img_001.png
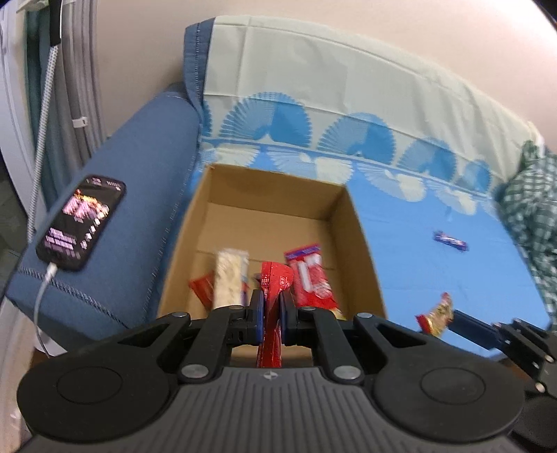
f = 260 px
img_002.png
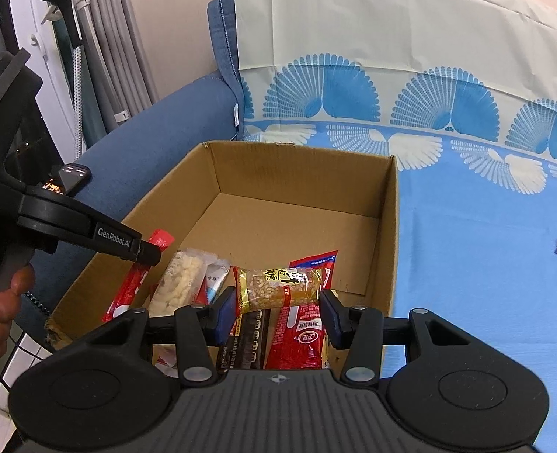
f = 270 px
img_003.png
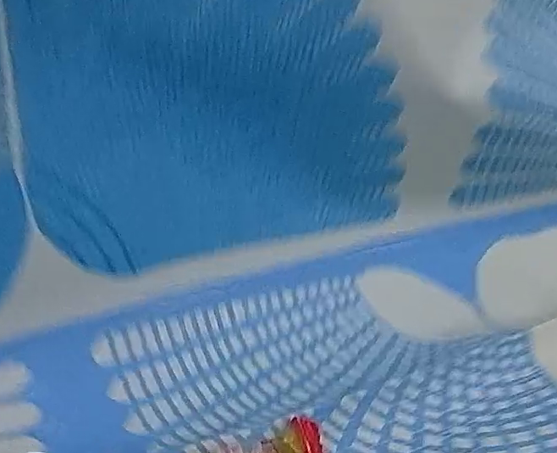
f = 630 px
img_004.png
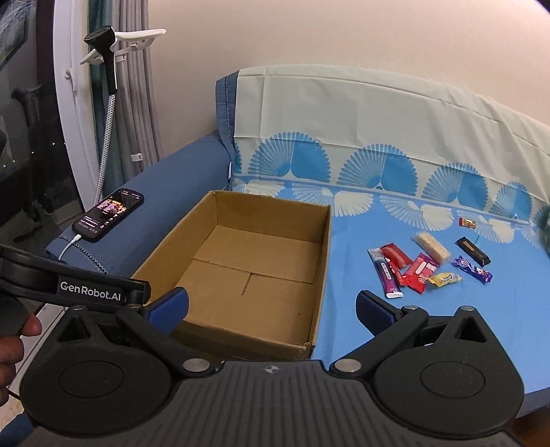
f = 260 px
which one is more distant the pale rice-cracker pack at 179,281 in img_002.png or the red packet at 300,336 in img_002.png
The pale rice-cracker pack.
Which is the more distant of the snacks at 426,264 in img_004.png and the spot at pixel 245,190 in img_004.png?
The spot at pixel 245,190 in img_004.png.
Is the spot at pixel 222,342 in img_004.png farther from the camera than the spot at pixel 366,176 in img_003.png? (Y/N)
Y.
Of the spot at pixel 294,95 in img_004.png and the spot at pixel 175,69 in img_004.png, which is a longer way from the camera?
The spot at pixel 175,69 in img_004.png.
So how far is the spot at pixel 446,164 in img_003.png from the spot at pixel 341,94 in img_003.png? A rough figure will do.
53 millimetres.
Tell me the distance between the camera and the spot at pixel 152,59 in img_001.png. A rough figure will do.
697 millimetres.
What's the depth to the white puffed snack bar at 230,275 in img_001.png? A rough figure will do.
376 millimetres.
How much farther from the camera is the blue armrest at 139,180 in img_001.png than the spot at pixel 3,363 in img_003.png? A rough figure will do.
176 millimetres.
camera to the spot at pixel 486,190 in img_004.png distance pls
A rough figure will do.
670 millimetres.
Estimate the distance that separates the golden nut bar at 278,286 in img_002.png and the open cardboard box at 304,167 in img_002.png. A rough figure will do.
252 millimetres.
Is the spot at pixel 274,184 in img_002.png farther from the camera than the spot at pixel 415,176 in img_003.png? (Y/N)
Y.
